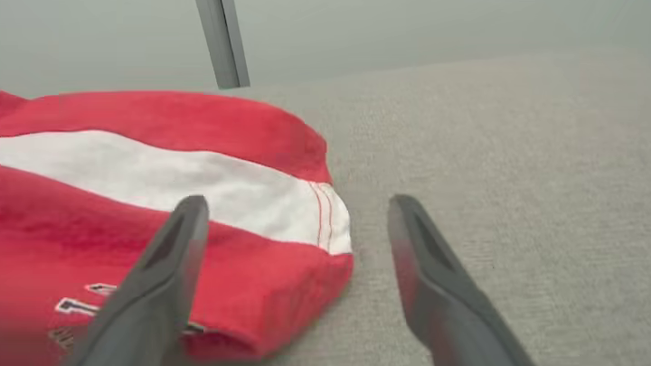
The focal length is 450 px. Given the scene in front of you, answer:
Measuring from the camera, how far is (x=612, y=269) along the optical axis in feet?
0.678

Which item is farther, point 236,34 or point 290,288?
point 236,34

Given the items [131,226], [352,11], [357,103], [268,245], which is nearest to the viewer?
[131,226]

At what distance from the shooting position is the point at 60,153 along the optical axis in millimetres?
174

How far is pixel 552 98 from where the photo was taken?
1.137 feet

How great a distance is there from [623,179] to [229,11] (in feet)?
1.909

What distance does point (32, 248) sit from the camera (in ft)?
0.518

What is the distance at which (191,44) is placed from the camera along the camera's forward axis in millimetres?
706

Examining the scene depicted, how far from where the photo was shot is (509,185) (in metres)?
0.257

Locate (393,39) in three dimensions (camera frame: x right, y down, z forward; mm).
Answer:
(105, -224, 697)

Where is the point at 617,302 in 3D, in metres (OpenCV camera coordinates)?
(0.120, 0.049, 0.194)

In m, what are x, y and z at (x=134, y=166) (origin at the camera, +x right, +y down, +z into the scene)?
(-0.082, -0.007, 0.184)

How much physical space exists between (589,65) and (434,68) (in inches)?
5.04

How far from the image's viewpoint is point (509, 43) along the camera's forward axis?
2.315 feet

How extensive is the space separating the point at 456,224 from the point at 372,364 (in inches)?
3.52

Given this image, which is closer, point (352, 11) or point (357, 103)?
point (357, 103)

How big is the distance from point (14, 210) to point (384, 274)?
155 millimetres

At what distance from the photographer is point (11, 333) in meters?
0.138

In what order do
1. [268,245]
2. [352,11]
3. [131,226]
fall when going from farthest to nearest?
[352,11] → [268,245] → [131,226]

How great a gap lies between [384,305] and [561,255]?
8.7 cm

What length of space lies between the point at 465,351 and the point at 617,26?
798 mm

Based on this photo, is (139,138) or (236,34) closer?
(139,138)

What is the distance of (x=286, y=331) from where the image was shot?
176 millimetres
